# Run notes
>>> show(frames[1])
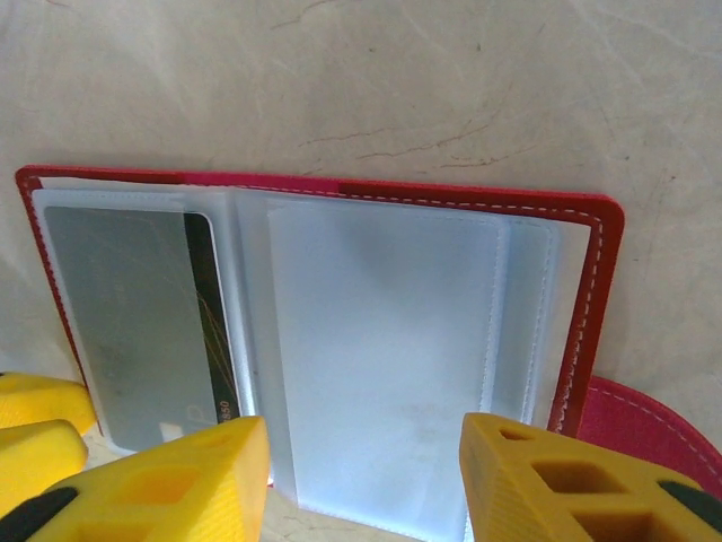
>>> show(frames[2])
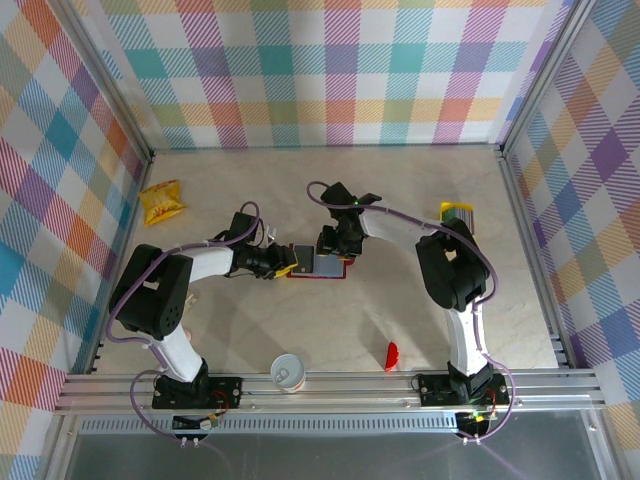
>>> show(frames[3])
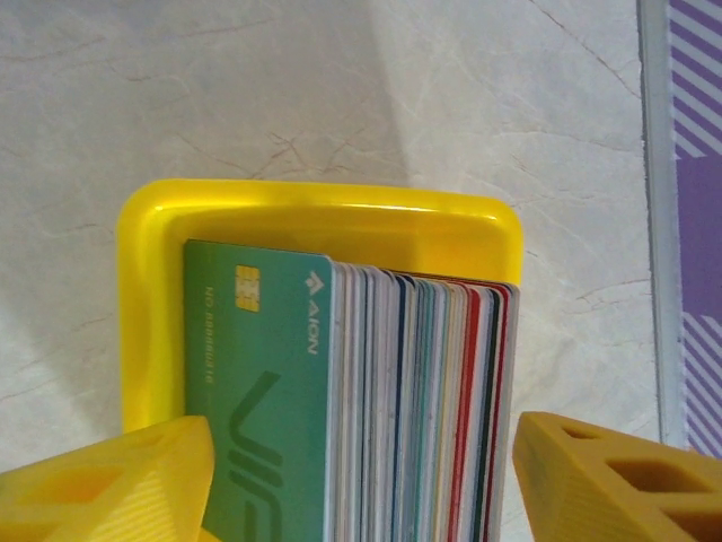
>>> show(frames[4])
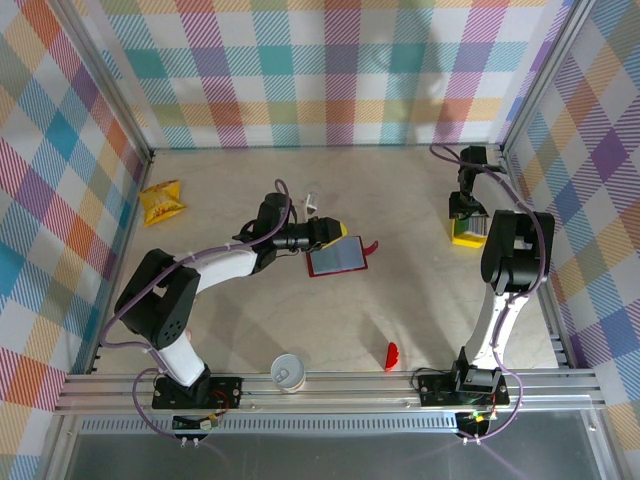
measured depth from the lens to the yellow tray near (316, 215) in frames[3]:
5.3 inches
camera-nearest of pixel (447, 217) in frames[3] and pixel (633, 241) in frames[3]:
pixel (447, 217) in frames[3]
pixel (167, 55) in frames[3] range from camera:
4.7 inches
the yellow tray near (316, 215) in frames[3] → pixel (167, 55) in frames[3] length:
2.3 inches
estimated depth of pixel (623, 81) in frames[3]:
6.5 inches
